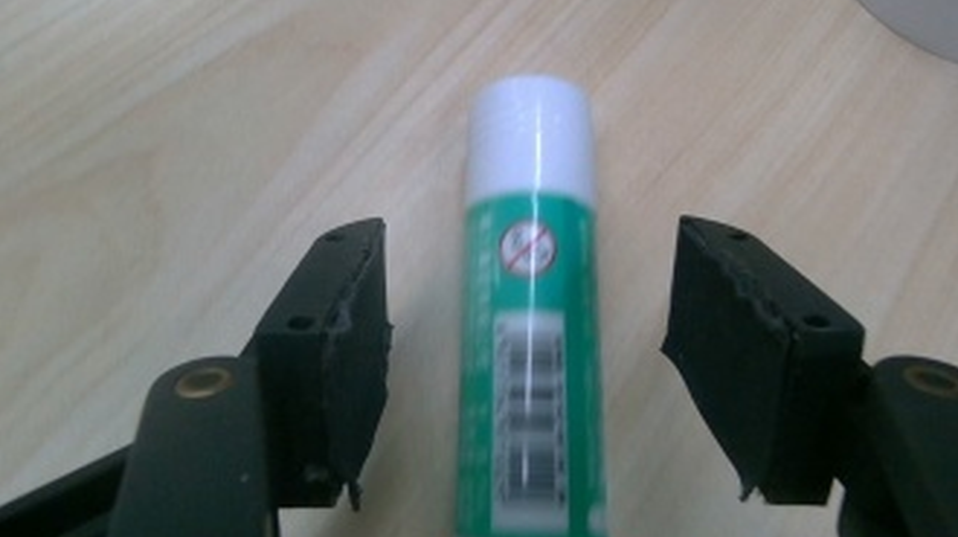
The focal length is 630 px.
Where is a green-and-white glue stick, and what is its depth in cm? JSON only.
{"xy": [532, 492], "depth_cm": 9.9}
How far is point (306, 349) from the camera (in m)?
0.070
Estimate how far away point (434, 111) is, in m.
0.148
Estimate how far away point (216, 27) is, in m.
0.150
